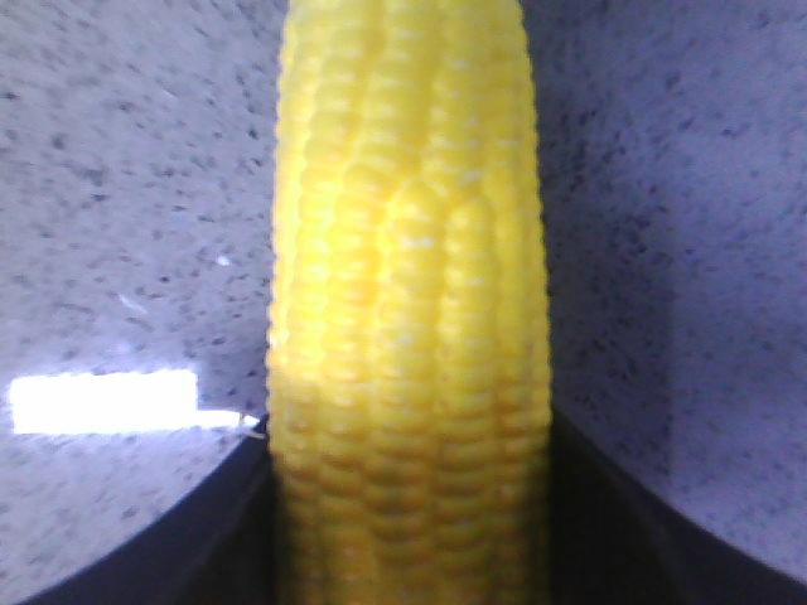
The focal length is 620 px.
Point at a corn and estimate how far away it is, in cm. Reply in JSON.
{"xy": [407, 358], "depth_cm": 8.4}
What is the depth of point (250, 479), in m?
0.088
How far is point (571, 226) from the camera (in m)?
0.146
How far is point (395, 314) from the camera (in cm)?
8.4
